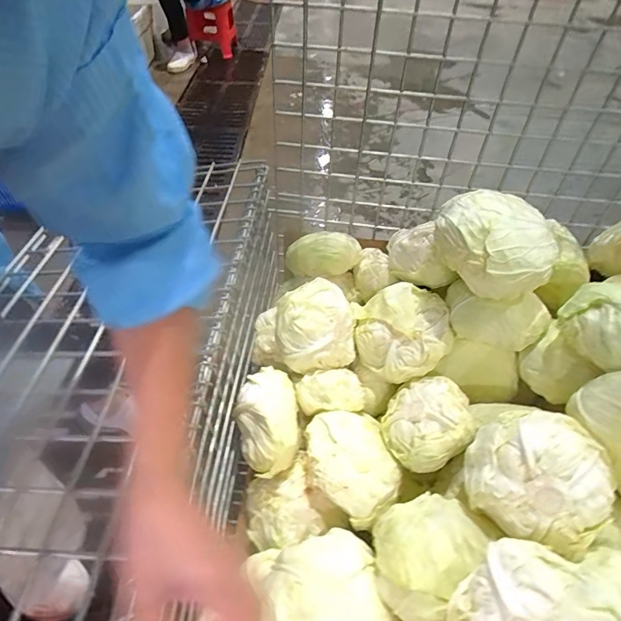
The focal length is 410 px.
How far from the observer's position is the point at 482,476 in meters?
0.533

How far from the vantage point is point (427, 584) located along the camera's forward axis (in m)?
0.518

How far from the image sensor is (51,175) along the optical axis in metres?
0.253

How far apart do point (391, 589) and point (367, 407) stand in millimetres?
284

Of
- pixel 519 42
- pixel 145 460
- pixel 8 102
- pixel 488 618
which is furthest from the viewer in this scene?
pixel 519 42

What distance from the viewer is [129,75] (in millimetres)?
239

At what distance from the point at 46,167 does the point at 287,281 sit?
65.5 centimetres

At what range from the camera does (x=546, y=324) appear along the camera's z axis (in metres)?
0.649

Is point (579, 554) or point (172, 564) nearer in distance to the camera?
point (172, 564)

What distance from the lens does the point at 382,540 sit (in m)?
0.563

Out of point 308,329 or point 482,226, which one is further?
point 308,329

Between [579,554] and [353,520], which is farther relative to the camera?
[353,520]

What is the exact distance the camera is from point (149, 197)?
0.919ft

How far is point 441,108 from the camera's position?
0.699 meters

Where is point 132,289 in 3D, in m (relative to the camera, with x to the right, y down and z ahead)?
(-0.140, -0.017, 0.326)

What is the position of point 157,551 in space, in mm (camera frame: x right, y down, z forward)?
(-106, 167, 287)

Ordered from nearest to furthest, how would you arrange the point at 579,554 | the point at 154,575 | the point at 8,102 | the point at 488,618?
the point at 8,102 → the point at 154,575 → the point at 488,618 → the point at 579,554

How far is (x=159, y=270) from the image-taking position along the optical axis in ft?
1.068

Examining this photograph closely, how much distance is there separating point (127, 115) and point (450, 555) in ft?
1.908

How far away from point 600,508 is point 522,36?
2.113 ft

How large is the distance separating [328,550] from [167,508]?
0.352m

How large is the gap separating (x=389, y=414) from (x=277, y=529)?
0.252 meters

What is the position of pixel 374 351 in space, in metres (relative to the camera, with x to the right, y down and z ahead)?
(0.113, 0.072, 0.733)
